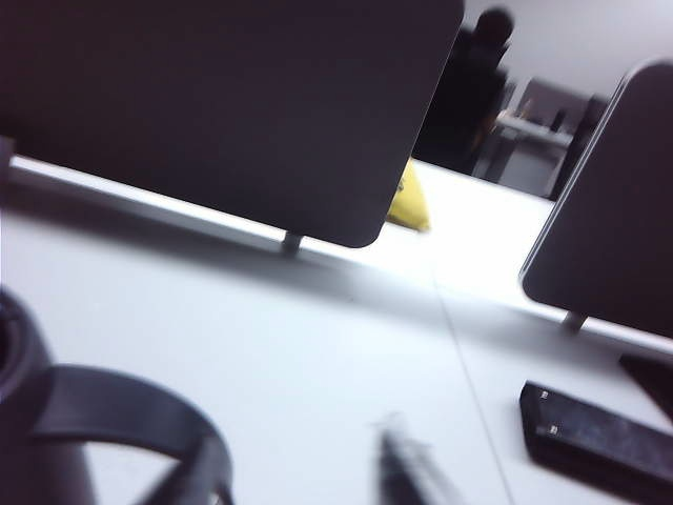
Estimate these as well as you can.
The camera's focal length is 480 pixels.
how far in front of the tool tip is the black case located at x=587, y=442, along the approach
[inches] Roughly is fine. 8
left or right of the gripper, the black case located at x=587, y=442? right
Which vertical way does the arm shift, in its camera's picture, to aim straight at the black case located at x=587, y=442? down
